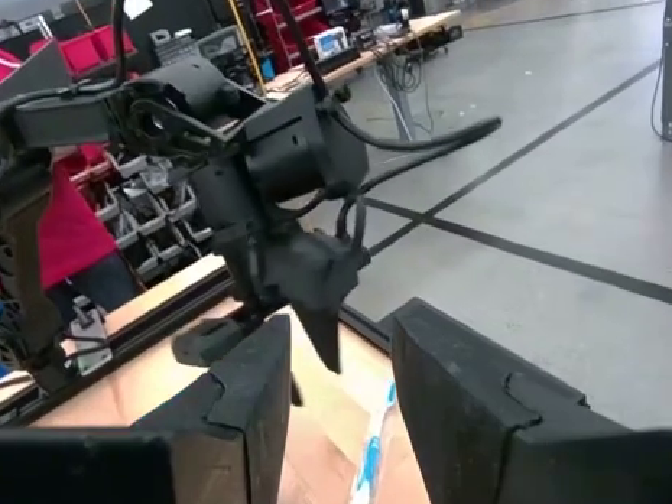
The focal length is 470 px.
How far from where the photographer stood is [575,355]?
1506 mm

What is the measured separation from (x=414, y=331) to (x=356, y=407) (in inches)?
17.10

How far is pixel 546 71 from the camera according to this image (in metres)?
3.694

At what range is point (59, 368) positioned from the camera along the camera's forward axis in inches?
25.68

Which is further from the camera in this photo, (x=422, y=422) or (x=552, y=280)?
(x=552, y=280)

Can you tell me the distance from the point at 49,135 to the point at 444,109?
3646 mm

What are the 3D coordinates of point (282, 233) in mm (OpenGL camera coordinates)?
(-42, 14, -360)

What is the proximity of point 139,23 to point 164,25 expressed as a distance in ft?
0.777

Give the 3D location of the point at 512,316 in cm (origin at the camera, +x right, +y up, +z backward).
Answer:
(61.7, -23.0, -171.6)

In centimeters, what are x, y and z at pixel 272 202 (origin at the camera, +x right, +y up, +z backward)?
(-4.8, 3.7, -34.9)

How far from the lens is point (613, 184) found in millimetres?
2214

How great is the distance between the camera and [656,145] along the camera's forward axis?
237.6 cm

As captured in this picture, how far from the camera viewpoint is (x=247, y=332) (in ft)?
1.138

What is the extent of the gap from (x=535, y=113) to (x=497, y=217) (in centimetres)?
124.4

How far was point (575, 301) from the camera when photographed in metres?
1.694

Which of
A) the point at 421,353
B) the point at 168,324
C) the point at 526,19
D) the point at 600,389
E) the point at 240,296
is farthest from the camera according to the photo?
the point at 526,19

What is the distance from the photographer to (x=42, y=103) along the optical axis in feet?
1.221

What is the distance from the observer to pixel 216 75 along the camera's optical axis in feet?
1.139

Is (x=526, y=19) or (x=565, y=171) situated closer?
(x=565, y=171)

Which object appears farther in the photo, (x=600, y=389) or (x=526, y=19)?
(x=526, y=19)

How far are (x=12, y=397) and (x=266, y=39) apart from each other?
4735mm

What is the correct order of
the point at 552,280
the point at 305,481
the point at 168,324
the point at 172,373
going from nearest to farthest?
1. the point at 305,481
2. the point at 172,373
3. the point at 168,324
4. the point at 552,280

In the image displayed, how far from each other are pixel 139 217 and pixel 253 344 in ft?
7.720
